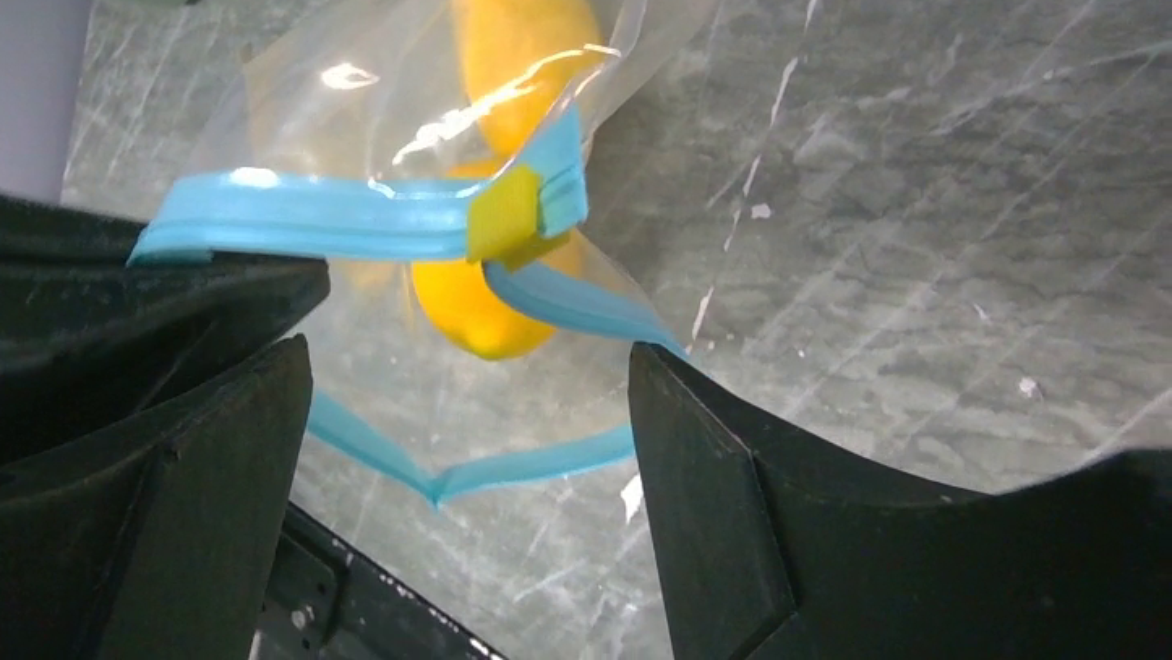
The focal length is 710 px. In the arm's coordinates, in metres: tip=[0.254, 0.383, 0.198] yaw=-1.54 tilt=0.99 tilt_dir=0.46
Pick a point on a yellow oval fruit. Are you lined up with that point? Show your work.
Yellow oval fruit: at (482, 326)
Where the gripper would land if lowered vertically: (713, 308)
Error right in the picture ≈ -0.053 m
Error up in the picture ≈ -0.003 m
Picture right, in the arm's axes = (cos(yaw), sin(yaw)) = (cos(-1.54), sin(-1.54)) = (0.031, -1.000)
Picture up, in the arm's axes = (-sin(yaw), cos(yaw)) = (1.000, 0.031)
Move = error right * picture right + error up * picture up = -0.053 * (0.031, -1.000) + (-0.003) * (1.000, 0.031) = (-0.005, 0.053) m
Target = tip + move = (0.254, 0.383) + (-0.005, 0.053) = (0.249, 0.436) m
Distance to move = sqrt((-0.005)^2 + 0.053^2) = 0.053 m
Lined up (within 0.02 m)? 0.053 >= 0.02, so no
